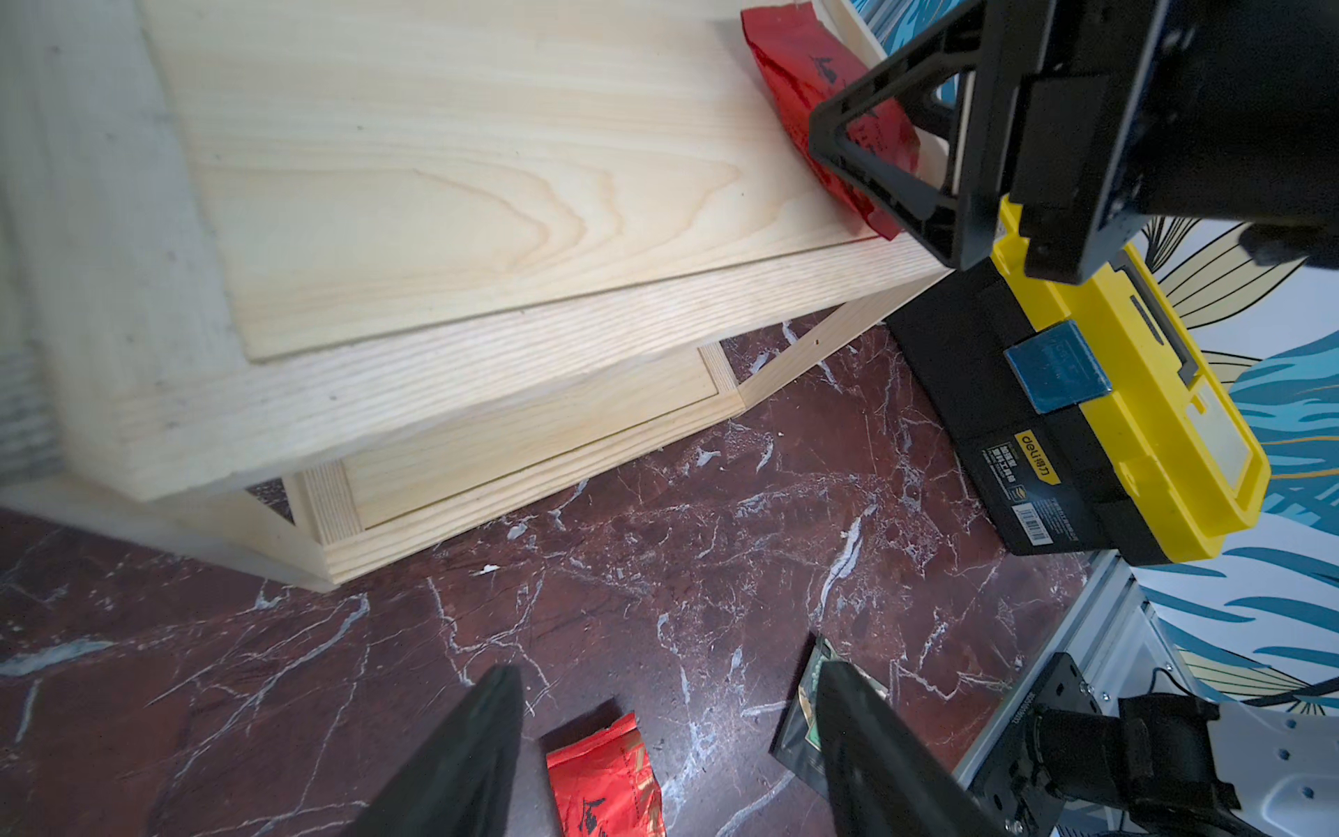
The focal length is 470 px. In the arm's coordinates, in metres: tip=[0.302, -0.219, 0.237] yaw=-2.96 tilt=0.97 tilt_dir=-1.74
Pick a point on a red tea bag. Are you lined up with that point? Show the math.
Red tea bag: at (607, 789)
Going straight down, the gripper lands at: (498, 655)
Error right in the image ≈ 0.066 m
Error up in the image ≈ -0.064 m
Image right, in the arm's axes = (cos(yaw), sin(yaw)) = (cos(-2.96), sin(-2.96)) = (-0.984, -0.181)
Image up, in the arm's axes = (-sin(yaw), cos(yaw)) = (0.181, -0.984)
Move = error right × image right + error up × image up = 0.066 × (-0.984, -0.181) + (-0.064) × (0.181, -0.984) = (-0.077, 0.051) m
Goal = tip + move = (0.302, -0.219) + (-0.077, 0.051) = (0.225, -0.168) m
Length of the move = √((-0.077)² + 0.051²) = 0.092 m
Lined up (within 0.02 m)? 0.092 ≥ 0.02, so no
